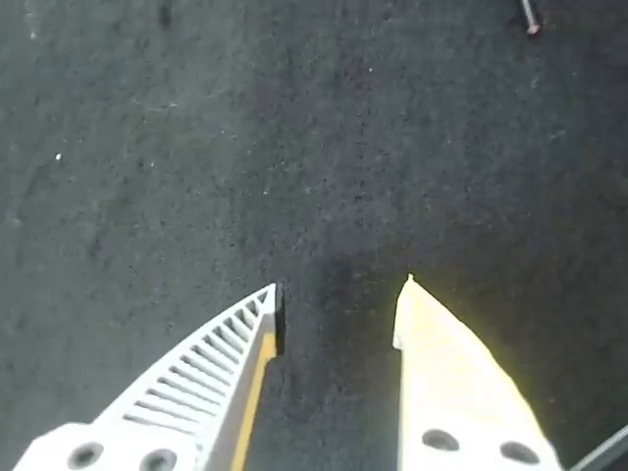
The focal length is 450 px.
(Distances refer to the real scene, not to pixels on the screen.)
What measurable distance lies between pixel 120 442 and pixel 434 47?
125mm

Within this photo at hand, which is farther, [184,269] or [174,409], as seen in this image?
[184,269]

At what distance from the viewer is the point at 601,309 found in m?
0.121

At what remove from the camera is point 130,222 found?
0.155 metres

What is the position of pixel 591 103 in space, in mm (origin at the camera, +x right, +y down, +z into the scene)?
(78, -34, 122)

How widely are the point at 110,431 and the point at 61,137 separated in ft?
0.404

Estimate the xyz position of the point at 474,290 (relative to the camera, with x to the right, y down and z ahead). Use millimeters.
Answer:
(49, 17, 129)

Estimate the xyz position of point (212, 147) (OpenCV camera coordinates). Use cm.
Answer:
(-3.0, -2.7, 14.7)

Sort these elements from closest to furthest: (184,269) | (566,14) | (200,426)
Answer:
(200,426) < (566,14) < (184,269)

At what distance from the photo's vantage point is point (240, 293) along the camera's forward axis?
0.146 meters

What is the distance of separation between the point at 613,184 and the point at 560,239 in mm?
20

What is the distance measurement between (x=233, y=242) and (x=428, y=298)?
0.219 feet

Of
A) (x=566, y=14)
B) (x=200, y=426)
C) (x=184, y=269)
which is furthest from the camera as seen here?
(x=184, y=269)

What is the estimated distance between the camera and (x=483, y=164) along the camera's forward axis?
12.8 centimetres

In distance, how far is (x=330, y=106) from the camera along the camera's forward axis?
0.138 meters

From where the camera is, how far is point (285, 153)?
142 millimetres

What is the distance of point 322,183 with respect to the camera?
0.456 ft

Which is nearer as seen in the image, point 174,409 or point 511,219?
point 174,409

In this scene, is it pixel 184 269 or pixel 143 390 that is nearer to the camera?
pixel 143 390

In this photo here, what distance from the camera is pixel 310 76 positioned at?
0.458ft

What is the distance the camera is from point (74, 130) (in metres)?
0.160

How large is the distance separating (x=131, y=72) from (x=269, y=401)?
12.0 centimetres
